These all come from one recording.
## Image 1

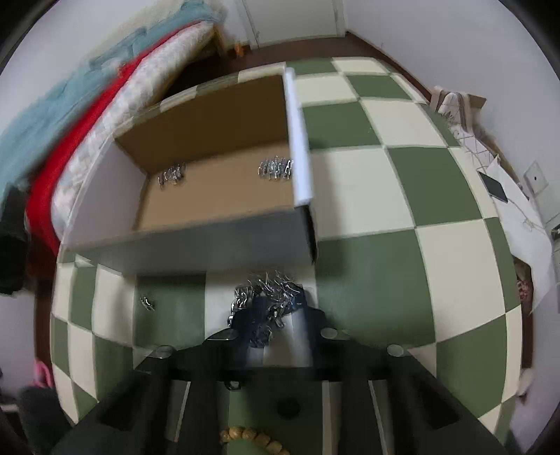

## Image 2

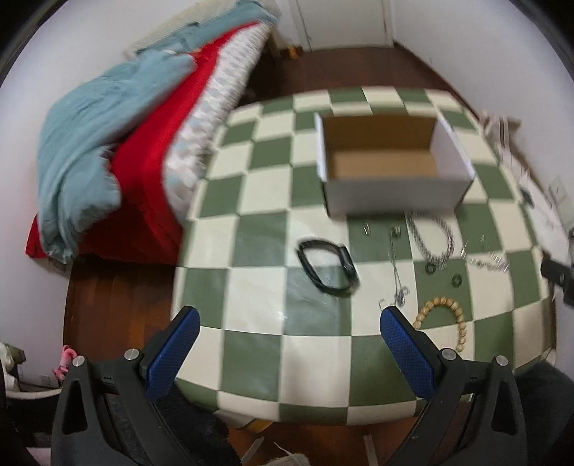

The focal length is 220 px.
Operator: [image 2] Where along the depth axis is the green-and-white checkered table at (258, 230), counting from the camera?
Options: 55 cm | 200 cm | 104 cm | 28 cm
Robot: 28 cm
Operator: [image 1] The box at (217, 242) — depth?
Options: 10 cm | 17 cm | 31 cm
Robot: 10 cm
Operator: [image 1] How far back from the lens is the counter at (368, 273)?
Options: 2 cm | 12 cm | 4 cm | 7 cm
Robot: 12 cm
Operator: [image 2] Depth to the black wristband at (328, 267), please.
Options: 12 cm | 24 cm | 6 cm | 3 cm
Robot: 24 cm
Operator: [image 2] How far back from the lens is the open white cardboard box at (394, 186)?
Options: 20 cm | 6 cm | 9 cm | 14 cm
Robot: 20 cm
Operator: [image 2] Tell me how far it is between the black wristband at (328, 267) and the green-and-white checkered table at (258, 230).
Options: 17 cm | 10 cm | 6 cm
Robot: 10 cm
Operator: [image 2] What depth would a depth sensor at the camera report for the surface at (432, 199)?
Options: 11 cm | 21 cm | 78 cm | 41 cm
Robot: 21 cm
